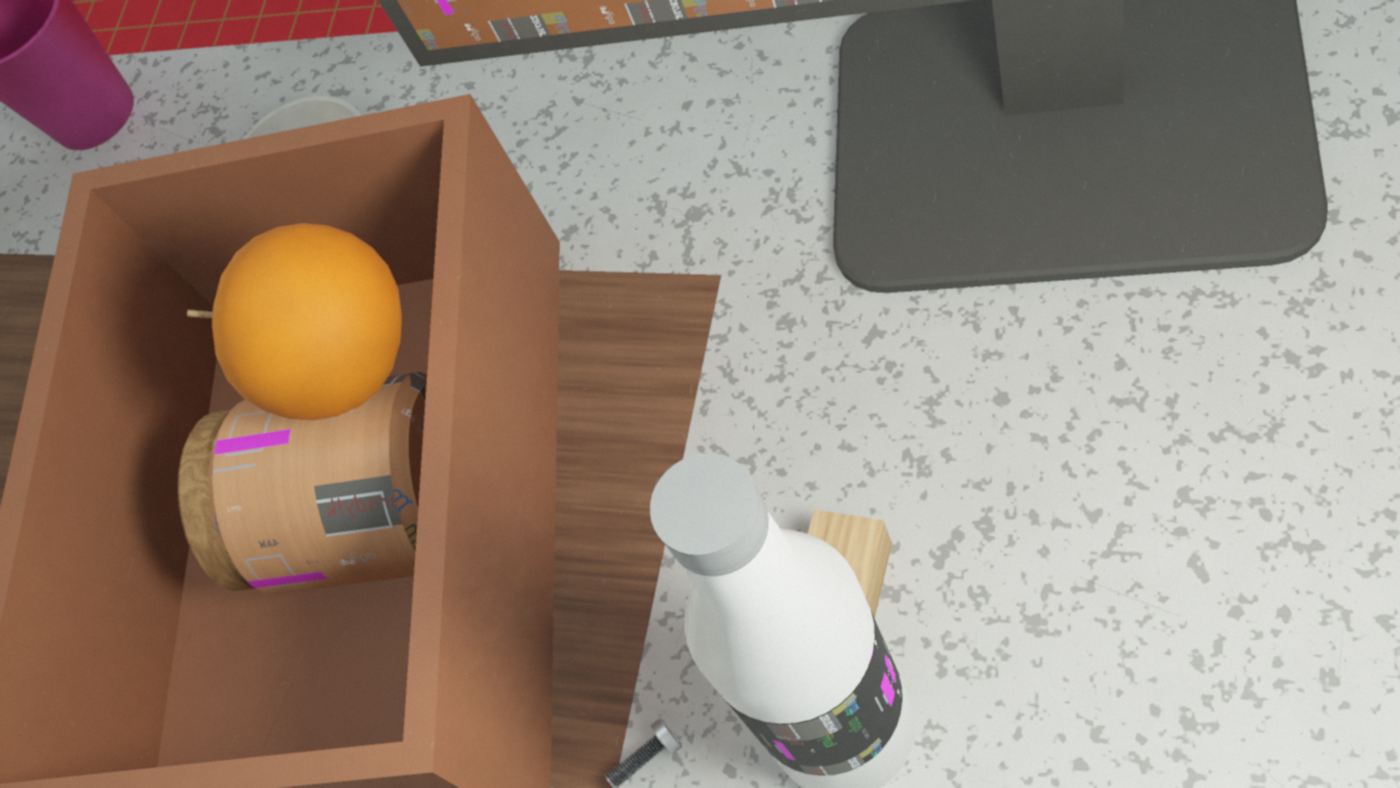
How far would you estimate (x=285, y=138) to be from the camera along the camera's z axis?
2.172 feet

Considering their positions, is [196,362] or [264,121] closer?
[196,362]

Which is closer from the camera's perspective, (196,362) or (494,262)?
(494,262)

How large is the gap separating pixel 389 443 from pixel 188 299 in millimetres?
207

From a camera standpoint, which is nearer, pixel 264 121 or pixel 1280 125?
pixel 1280 125

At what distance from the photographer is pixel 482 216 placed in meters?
0.638

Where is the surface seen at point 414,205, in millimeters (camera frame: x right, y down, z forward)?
(-137, -90, 698)

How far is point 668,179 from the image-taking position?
2.460ft

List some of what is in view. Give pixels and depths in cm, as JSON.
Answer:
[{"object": "jar", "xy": [306, 493], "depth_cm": 61.0}, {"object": "bolt", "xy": [645, 753], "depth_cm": 60.2}]

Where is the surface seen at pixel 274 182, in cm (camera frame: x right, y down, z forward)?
(-19.8, -9.8, 67.9)

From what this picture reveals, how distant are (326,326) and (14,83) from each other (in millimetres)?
363

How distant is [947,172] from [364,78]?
351 mm

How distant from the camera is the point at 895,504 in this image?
636 millimetres

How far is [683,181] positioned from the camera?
2.450 ft

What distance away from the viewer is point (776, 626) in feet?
1.447

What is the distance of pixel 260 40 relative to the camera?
190.0 centimetres

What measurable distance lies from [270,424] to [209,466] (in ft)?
0.107

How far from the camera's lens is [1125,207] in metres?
0.664
